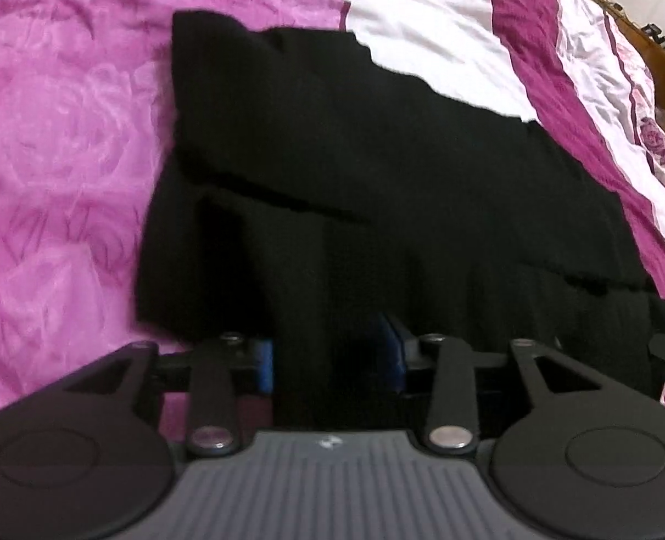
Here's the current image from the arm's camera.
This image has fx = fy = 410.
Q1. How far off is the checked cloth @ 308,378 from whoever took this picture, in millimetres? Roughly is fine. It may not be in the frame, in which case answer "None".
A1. None

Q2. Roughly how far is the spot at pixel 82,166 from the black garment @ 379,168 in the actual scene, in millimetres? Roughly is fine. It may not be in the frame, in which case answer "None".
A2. 174 mm

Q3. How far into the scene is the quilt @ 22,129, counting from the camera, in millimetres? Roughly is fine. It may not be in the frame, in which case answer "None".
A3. 161 mm

